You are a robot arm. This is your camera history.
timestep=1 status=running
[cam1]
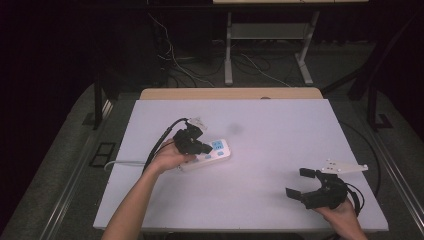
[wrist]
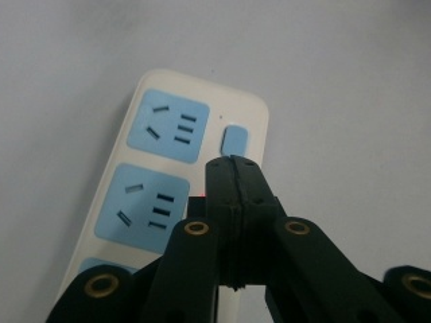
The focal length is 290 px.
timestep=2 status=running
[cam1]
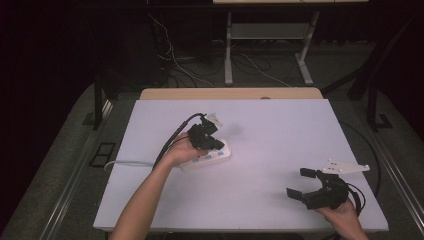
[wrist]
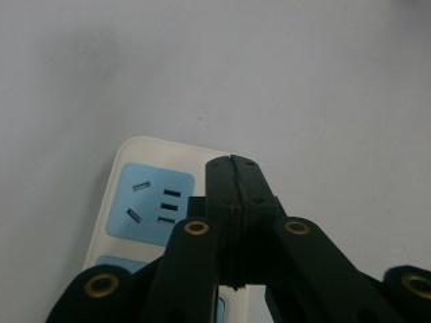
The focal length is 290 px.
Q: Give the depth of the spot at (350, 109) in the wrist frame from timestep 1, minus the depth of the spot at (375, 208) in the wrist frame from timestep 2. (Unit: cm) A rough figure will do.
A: 3
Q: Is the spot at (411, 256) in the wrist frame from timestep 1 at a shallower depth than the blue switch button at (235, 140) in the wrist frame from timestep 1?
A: No
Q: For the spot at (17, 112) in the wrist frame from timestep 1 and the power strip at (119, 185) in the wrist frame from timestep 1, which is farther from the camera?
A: spot at (17, 112) in the wrist frame from timestep 1
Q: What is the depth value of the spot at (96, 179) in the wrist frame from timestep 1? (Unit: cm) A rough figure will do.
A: 15
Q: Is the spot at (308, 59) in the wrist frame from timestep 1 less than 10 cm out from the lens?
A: No
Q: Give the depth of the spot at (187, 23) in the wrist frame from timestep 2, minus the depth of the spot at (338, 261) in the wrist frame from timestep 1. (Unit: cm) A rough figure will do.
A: 15
